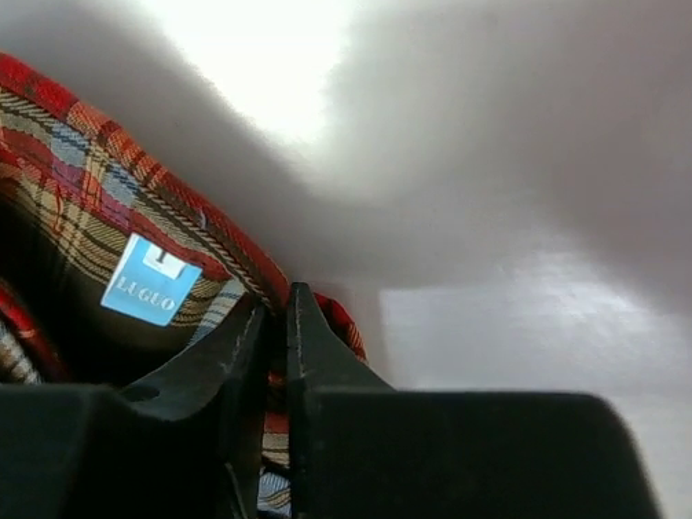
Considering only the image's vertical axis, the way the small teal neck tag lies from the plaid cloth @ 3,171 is down.
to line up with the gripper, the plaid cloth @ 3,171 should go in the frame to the right.
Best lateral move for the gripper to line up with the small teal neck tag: left.
